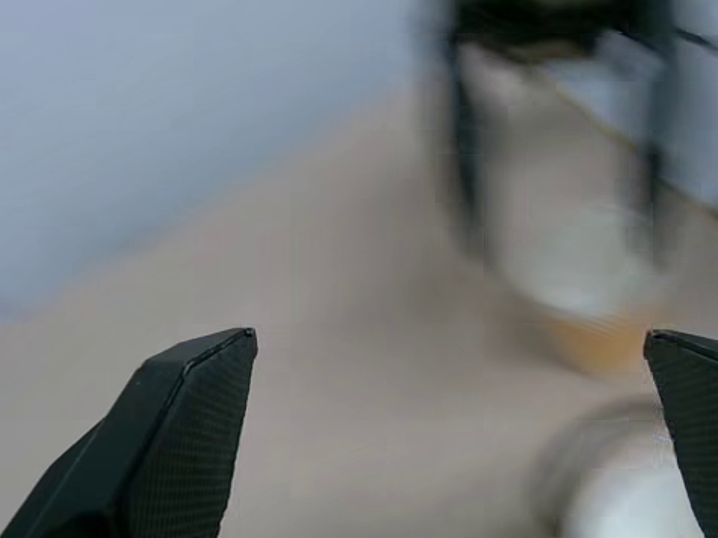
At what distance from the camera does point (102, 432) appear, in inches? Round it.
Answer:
around 3 in
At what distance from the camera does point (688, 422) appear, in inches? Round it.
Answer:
around 3 in
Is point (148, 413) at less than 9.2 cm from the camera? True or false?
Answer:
true
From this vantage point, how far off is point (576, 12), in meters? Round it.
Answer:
around 0.17 m
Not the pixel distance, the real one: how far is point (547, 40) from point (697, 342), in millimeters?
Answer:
around 123 mm
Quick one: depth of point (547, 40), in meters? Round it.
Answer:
around 0.18 m
